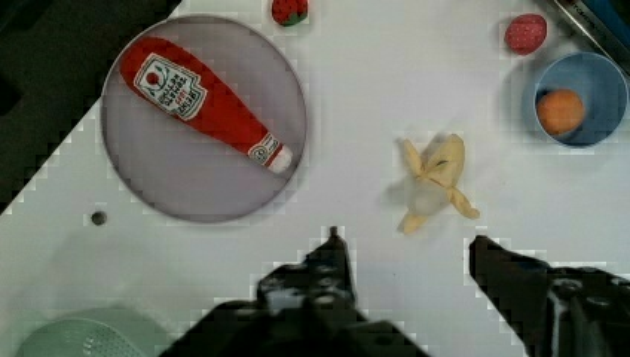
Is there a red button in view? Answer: No.
What's the range from the camera to the round plate? Tell me briefly. It may not be in the frame, in which case answer null. Answer: I'd estimate 554 mm.
What's the distance from my viewpoint to the red ketchup bottle? Tell me briefly. It may not be in the frame, in which case answer null. Answer: About 493 mm.
